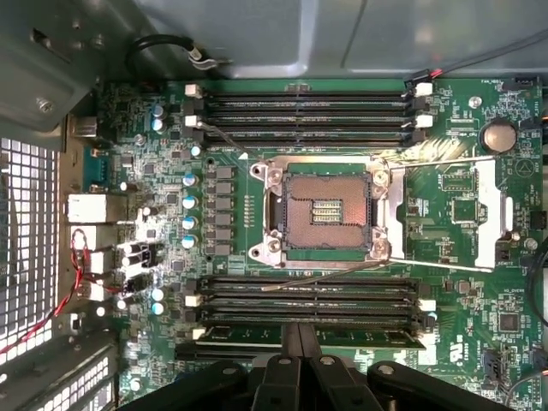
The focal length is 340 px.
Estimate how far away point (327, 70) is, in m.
0.222
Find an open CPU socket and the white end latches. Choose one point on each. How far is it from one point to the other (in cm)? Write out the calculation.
Open CPU socket: at (324, 211), depth ~ 22.8 cm
White end latches: at (194, 301), depth ~ 21.2 cm
Gap across the image ~ 10.1 cm
Depth gap = 22.8 - 21.2 = 1.6 cm
Distance = sqrt(gap across the image**2 + depth gap**2) = sqrt(10.1**2 + 1.6**2) = 10.2 cm
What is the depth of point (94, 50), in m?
0.186
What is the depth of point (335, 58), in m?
0.206
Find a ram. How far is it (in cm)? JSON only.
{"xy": [368, 337], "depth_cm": 20.7}
